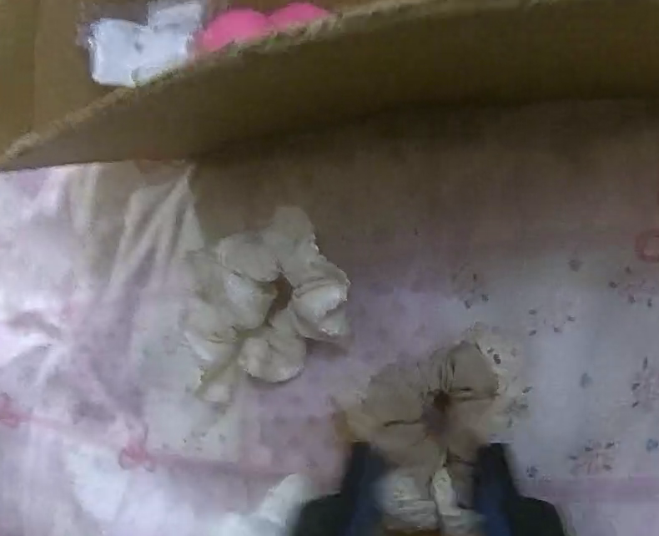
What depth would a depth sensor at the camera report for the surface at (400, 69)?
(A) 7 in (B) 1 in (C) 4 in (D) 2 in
C
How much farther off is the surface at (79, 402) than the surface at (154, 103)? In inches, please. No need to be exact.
5 in.
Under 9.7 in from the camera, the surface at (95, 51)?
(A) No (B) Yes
B
